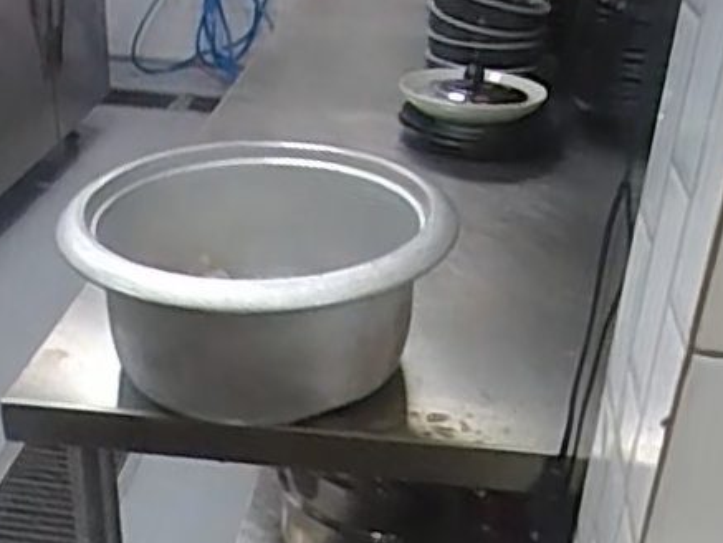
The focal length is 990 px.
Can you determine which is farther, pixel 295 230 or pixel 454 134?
pixel 454 134

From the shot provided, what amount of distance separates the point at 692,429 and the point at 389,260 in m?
0.248

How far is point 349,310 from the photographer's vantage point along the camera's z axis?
2.105 ft

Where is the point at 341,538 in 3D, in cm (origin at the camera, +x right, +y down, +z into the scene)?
(-2.9, 39.0, 144.0)

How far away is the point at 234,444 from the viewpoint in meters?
0.735

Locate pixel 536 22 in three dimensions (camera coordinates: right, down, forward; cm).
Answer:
(24.9, -35.4, 141.2)

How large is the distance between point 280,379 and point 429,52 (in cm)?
105.8

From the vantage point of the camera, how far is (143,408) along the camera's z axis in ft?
2.423

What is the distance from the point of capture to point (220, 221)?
3.131ft

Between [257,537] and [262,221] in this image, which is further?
[257,537]

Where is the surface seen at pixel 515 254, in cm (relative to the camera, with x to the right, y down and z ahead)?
(16.1, -1.8, 104.3)

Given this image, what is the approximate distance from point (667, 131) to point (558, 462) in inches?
10.52

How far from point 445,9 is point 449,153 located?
358mm

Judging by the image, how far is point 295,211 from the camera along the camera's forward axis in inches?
35.80

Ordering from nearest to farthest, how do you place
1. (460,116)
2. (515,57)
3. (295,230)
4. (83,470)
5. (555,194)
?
1. (83,470)
2. (295,230)
3. (555,194)
4. (460,116)
5. (515,57)

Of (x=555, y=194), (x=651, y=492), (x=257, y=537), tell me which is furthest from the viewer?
(x=257, y=537)

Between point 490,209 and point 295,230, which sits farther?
point 490,209

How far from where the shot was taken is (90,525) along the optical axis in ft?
2.734

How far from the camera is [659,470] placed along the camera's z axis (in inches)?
19.52

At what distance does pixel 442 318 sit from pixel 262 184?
0.701 ft

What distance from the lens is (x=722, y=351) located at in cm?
45.3

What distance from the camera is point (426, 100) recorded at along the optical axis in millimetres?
1324

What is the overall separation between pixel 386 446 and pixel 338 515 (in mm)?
737
